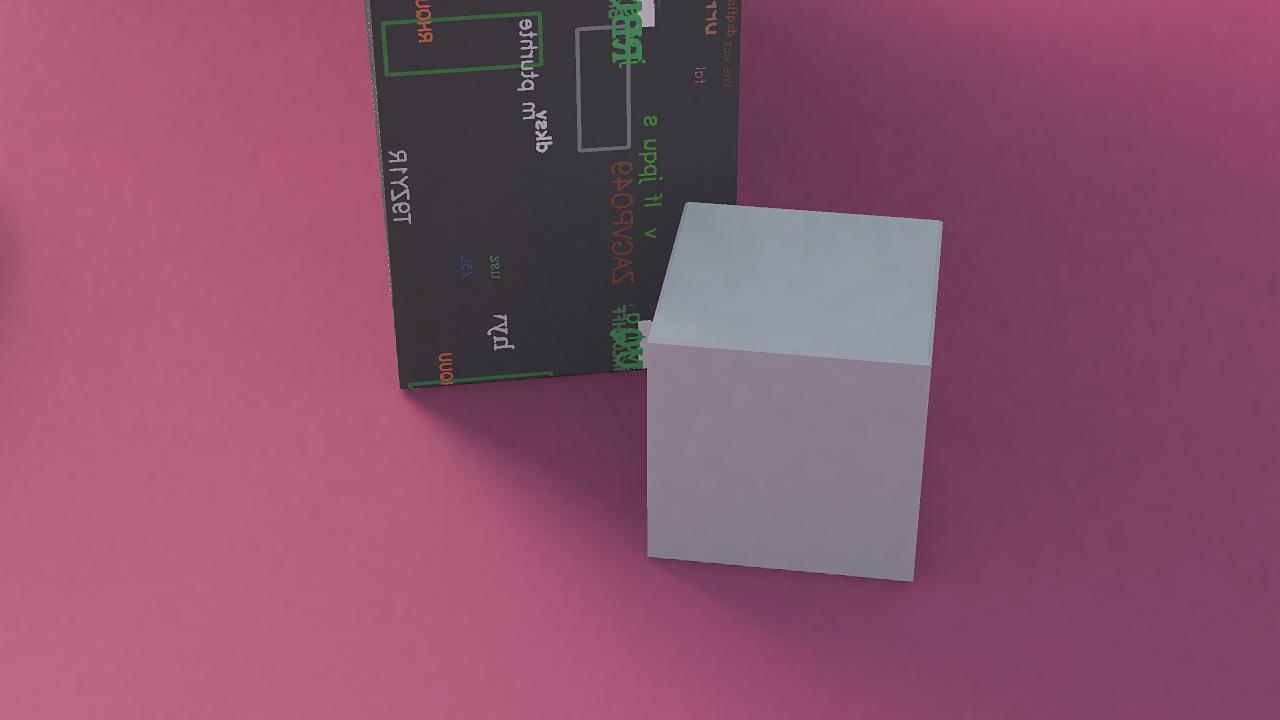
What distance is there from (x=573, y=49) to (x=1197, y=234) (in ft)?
0.41

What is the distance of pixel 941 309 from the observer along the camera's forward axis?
1.168ft

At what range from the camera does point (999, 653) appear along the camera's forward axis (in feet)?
0.94

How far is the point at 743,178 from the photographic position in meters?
0.39

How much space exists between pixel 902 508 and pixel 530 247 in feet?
0.23

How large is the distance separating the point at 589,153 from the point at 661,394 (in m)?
0.05

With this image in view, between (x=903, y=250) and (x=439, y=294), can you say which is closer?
(x=903, y=250)

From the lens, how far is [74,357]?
345 millimetres

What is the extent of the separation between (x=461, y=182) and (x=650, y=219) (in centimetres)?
2.9

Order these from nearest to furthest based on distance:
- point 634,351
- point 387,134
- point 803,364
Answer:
point 803,364, point 387,134, point 634,351

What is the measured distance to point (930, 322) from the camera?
0.29m

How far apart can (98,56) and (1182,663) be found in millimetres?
250

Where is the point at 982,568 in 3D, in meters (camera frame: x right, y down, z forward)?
(0.047, 0.028, 0.302)

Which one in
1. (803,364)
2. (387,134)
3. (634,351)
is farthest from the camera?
(634,351)

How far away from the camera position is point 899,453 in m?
0.29

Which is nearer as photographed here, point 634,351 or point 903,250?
point 903,250

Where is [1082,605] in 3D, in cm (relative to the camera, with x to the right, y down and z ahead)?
(5.9, 3.3, 29.5)

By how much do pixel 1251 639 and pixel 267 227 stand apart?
17.9 centimetres

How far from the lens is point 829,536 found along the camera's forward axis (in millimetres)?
296

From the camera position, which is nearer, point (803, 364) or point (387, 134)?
point (803, 364)

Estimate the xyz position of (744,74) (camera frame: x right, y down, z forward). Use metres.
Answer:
(0.020, -0.055, 0.426)

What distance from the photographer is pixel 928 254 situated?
0.985 feet

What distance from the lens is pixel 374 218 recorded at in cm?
38.1
